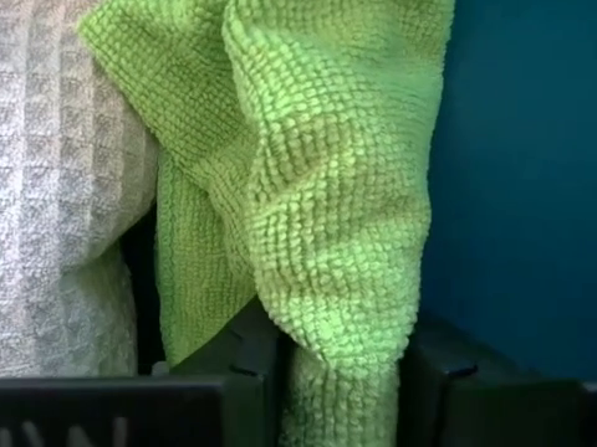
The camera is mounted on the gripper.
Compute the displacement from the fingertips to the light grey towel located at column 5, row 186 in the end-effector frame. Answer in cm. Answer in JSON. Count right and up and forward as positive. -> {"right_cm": -7.5, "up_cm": 3.2, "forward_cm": -0.5}
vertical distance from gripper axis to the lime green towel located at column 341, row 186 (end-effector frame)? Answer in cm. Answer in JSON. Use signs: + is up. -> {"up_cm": 3.7}
